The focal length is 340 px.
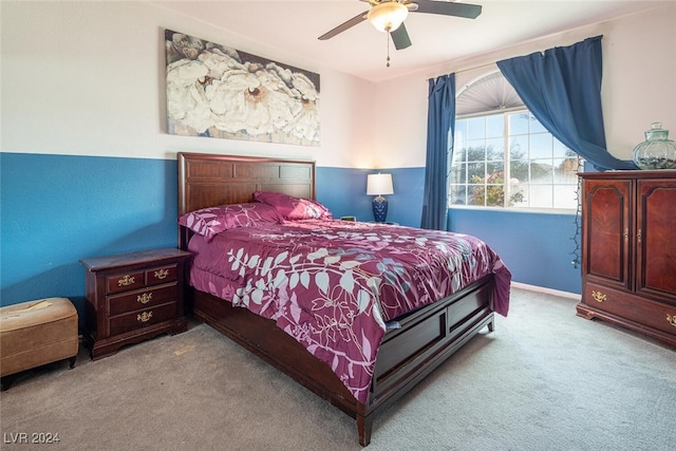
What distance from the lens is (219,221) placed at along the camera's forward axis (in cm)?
294

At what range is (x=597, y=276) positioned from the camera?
302cm

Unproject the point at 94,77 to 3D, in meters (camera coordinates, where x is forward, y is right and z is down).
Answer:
(2.71, -1.94, -1.18)

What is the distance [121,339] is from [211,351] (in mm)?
653

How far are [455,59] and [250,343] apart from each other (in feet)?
13.4

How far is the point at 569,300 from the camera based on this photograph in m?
3.57

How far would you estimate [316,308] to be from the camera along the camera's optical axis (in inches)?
69.6

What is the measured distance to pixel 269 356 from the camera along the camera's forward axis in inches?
85.8

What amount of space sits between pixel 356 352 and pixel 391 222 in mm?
3741

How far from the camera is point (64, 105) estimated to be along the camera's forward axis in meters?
2.59

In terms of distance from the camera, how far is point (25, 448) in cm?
158

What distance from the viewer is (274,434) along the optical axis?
1677mm

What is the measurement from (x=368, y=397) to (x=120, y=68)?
313cm

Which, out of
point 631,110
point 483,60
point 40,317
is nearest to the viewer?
point 40,317

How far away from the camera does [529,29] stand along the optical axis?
3445mm

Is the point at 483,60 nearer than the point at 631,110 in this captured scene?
No

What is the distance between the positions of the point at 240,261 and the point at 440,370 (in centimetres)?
154

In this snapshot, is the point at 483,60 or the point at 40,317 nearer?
the point at 40,317

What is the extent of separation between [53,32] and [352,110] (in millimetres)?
3329

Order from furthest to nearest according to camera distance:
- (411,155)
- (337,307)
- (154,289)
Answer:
1. (411,155)
2. (154,289)
3. (337,307)

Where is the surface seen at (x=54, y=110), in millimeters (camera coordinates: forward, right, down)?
(2551, -2119, -860)

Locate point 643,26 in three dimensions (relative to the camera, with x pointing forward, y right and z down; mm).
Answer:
(3131, 2805, -1821)

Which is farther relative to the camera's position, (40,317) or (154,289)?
(154,289)
